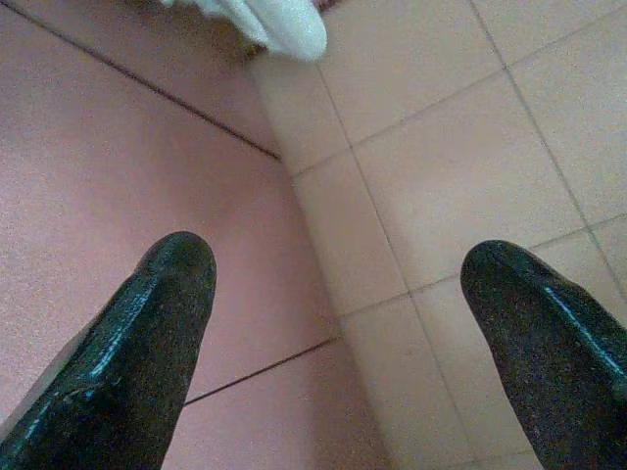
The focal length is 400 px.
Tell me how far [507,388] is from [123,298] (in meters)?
0.079

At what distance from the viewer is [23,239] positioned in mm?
302

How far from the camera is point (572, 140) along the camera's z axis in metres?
0.645

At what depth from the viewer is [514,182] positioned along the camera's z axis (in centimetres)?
67.9

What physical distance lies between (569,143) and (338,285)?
1.564 ft

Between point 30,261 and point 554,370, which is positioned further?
point 30,261

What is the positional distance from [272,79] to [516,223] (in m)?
0.593

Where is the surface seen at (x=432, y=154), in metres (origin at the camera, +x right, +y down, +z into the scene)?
(0.216, -0.150, 0.747)

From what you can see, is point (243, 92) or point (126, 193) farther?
point (243, 92)

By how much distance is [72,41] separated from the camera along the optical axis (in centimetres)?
43.2

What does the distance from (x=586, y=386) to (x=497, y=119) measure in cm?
72.8

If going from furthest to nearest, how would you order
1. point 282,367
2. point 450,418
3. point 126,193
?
1. point 450,418
2. point 282,367
3. point 126,193

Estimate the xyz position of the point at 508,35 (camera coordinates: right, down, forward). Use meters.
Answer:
(0.338, -0.349, 0.698)

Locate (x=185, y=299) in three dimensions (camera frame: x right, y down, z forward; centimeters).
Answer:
(-2.6, 1.3, 8.0)

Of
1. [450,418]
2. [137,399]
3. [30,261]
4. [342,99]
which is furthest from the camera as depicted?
[342,99]

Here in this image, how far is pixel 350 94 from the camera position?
2.721 feet

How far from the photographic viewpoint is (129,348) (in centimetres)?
6.2

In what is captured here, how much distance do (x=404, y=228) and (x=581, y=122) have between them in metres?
0.335

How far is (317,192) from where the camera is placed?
84.9 cm

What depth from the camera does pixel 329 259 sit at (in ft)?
2.705

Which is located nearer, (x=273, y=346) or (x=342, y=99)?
(x=273, y=346)

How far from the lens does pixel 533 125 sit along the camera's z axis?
2.204 ft

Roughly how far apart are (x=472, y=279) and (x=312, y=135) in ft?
2.612
